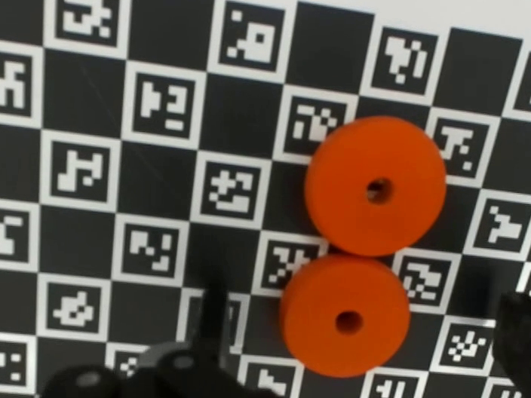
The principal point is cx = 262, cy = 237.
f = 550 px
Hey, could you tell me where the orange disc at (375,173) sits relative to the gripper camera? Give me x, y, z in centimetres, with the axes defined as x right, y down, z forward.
(2.9, -1.7, 14.2)
